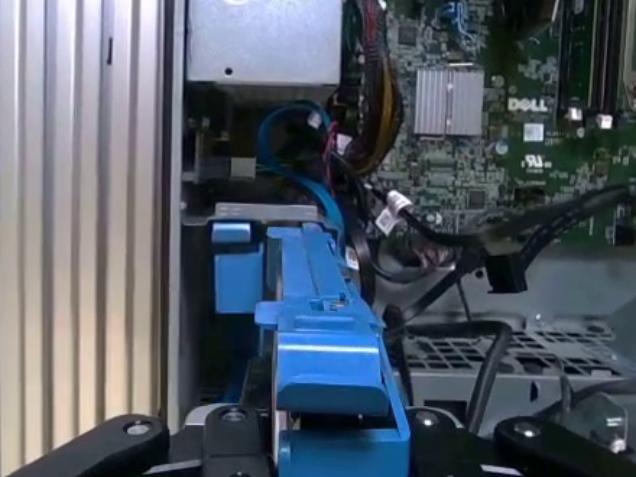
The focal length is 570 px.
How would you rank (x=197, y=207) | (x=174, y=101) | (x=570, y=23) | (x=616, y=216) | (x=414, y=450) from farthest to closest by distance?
(x=616, y=216) > (x=570, y=23) > (x=197, y=207) > (x=174, y=101) > (x=414, y=450)

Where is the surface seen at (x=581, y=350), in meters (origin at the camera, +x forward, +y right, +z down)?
(0.372, 0.162, 0.069)

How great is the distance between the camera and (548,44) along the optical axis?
1.236 ft

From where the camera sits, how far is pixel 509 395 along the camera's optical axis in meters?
0.33

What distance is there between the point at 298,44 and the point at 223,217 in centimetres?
7.8

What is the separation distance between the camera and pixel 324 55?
22.8 cm

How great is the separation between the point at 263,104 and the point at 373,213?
0.271 feet

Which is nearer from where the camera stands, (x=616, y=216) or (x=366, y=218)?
(x=366, y=218)

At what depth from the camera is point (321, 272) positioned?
175 millimetres

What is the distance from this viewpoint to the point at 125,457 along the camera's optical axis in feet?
0.32

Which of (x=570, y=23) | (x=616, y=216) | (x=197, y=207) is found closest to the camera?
(x=197, y=207)

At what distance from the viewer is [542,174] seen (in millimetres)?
390

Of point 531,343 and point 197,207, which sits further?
point 531,343

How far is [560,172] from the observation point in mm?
391

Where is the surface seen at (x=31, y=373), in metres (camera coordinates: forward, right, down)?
(0.401, -0.207, 0.098)

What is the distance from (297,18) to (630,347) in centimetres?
27.7

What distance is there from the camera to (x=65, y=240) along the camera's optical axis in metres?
0.39

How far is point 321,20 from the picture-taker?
0.740 feet

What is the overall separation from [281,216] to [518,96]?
0.22 meters

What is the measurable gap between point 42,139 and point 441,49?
27.7cm

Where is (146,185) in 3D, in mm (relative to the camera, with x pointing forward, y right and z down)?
(389, -120, -37)

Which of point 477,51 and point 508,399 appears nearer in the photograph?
point 508,399

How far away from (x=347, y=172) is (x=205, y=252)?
0.299 feet
